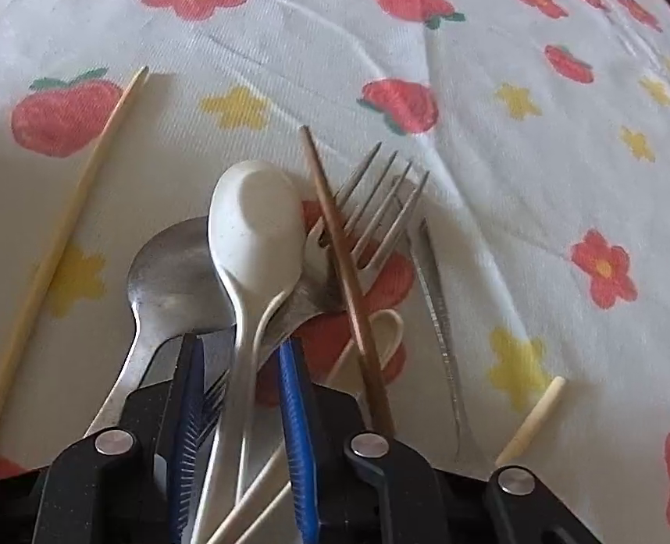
Depth of the point at <162, 298> from the viewer? A rough figure will do. Reply in plain English. -> Approximately 13 centimeters.
Depth of the point at <504, 126> from the viewer? A rough figure will do. Reply in plain English. -> Approximately 20 centimeters.
Depth of the point at <608, 343> from the viewer? A rough figure will do. Reply in plain English. -> Approximately 16 centimeters.
Depth of the point at <566, 300> from the viewer? A rough figure will do. Reply in plain English. -> Approximately 16 centimeters.
Depth of the point at <286, 282> from the viewer? A rough figure will do. Reply in plain English. -> Approximately 13 centimeters.
Depth of the point at <440, 186> from the viewer? A rough figure will do. Reply in plain English. -> Approximately 18 centimeters.
Can you tell how far the point at <5, 134> is from the camera? A rough figure will do. Reply in plain English. -> It's roughly 16 centimeters from the lens.
